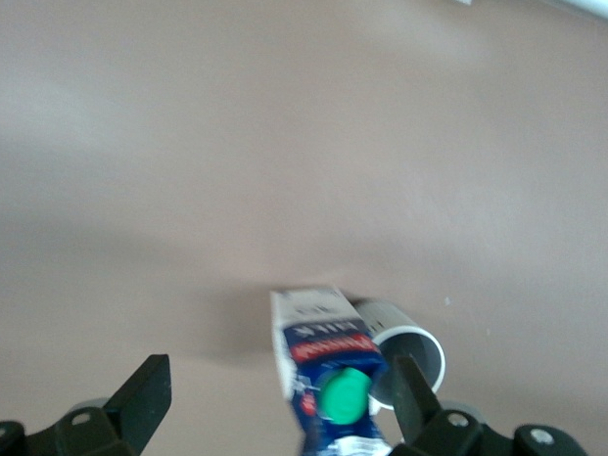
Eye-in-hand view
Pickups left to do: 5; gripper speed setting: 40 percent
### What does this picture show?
A carton with a green cap and a white hollow cylinder sit on a plain pale surface, with dark gripper fingers at the bottom of the view.

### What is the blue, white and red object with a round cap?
It is a drink carton.

### which one is more distant the milk at <331, 388> or the point at <409, 347>
The point at <409, 347>

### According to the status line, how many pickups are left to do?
5 pickups

### In this picture, how far from the camera is the surface at <315, 346>? Report lengths in mm.
About 263mm

### Depth of the surface at <562, 144> from the viewer? Report lengths in mm.
About 446mm

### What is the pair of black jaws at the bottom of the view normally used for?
Gripping and holding objects

